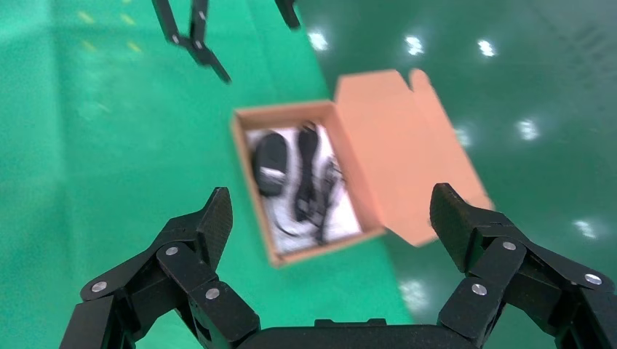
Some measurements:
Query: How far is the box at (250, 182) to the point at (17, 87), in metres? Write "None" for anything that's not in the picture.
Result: 0.340 m
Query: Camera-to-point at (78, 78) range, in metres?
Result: 0.464 m
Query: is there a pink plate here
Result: no
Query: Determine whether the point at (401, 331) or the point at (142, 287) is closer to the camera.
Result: the point at (401, 331)
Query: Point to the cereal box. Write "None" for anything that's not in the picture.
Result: None
